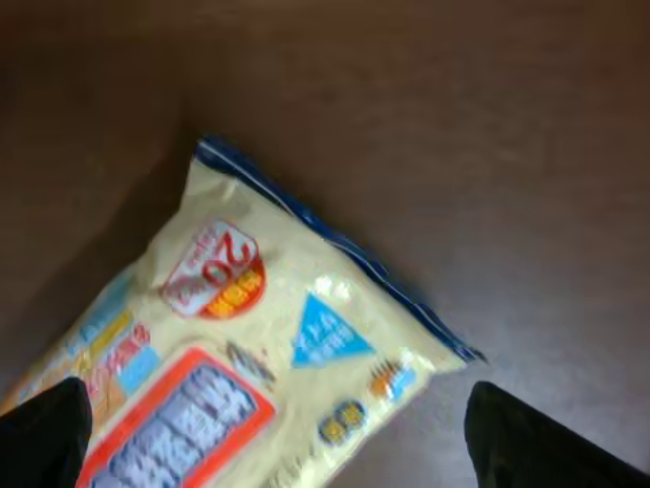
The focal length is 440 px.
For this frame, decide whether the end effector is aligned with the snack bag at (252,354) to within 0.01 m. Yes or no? no
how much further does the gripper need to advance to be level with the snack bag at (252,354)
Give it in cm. 4.9
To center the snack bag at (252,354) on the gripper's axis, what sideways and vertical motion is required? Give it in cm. 0.8 to the left; 2.6 down
